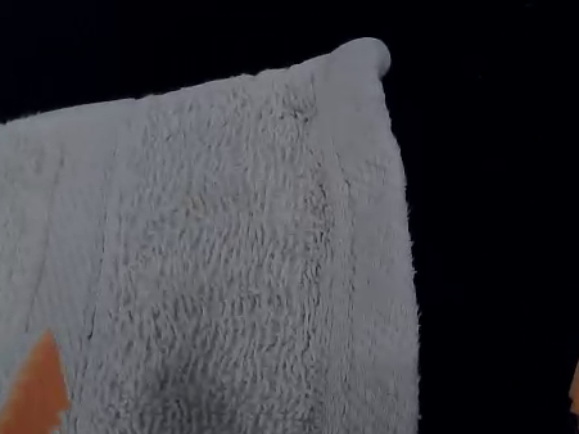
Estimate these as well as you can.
the surface at x=91, y=306 depth (inches): 6
the surface at x=213, y=274 depth (inches): 5
the surface at x=308, y=98 depth (inches): 6
the surface at x=315, y=239 depth (inches): 5
the surface at x=316, y=267 depth (inches): 5
the surface at x=10, y=185 depth (inches): 7
